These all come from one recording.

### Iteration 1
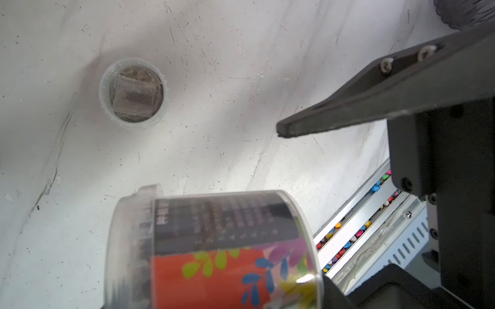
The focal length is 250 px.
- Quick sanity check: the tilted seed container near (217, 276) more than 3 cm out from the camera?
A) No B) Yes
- B) Yes
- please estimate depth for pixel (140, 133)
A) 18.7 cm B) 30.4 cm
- B) 30.4 cm
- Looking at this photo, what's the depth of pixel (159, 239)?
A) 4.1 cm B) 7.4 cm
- B) 7.4 cm

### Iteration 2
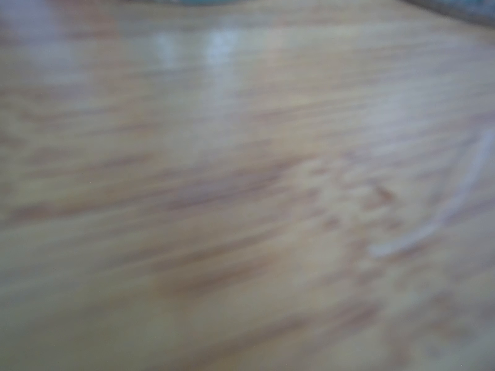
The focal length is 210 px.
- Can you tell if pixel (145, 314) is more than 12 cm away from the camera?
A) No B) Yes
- A) No
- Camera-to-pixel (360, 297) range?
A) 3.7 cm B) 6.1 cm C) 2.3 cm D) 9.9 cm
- B) 6.1 cm
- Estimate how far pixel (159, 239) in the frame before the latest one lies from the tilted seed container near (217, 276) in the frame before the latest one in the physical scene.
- 2.0 cm
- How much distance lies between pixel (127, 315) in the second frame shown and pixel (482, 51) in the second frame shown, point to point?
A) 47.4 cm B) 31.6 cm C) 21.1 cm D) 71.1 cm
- B) 31.6 cm

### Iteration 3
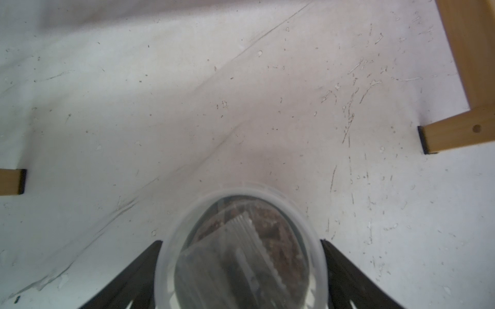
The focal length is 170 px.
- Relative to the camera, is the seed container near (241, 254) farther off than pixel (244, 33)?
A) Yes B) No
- B) No
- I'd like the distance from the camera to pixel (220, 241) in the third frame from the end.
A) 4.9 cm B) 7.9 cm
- B) 7.9 cm
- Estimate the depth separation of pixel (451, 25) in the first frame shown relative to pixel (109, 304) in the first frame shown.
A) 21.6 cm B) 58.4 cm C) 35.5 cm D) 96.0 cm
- C) 35.5 cm
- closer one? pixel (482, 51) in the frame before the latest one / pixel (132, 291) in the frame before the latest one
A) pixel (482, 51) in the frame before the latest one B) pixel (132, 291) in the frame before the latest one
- B) pixel (132, 291) in the frame before the latest one
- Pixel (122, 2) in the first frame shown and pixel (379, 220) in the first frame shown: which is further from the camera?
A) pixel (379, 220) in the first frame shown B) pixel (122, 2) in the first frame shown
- A) pixel (379, 220) in the first frame shown
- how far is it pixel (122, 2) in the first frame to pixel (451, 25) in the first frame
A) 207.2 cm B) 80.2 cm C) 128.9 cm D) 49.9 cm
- D) 49.9 cm
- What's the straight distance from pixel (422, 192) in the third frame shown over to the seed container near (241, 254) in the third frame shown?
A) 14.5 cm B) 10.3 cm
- A) 14.5 cm
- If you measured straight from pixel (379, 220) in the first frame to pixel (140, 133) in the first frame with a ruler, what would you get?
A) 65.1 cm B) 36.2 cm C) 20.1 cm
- B) 36.2 cm
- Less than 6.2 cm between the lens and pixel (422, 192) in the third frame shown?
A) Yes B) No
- B) No
